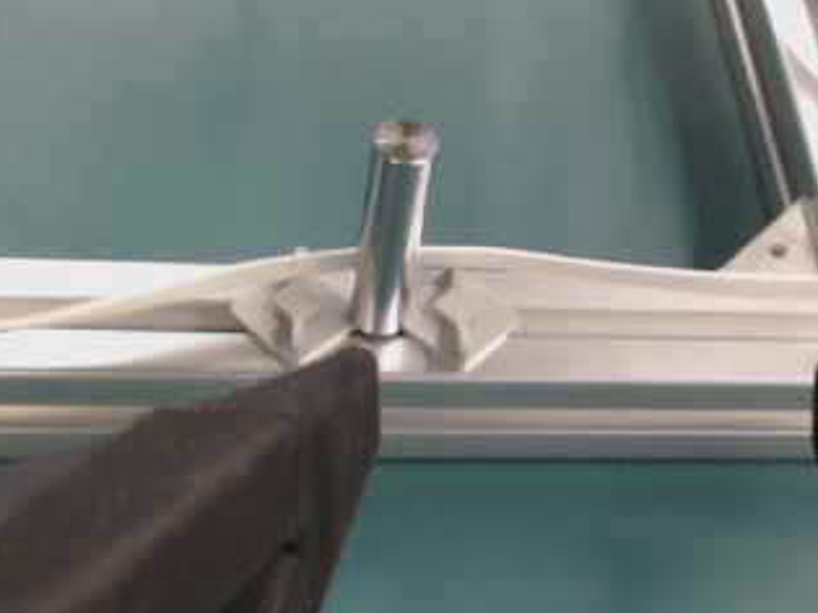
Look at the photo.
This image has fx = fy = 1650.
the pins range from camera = 0.32m.
